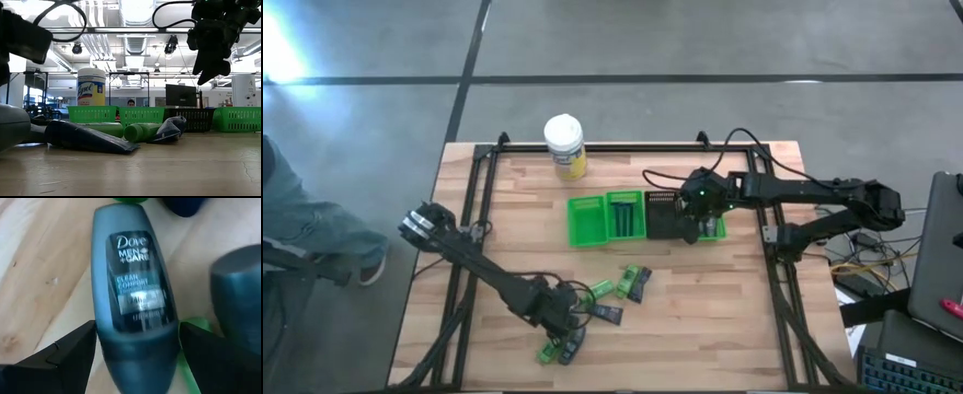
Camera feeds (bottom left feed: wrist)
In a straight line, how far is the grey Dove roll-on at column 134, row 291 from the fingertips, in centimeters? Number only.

3.2

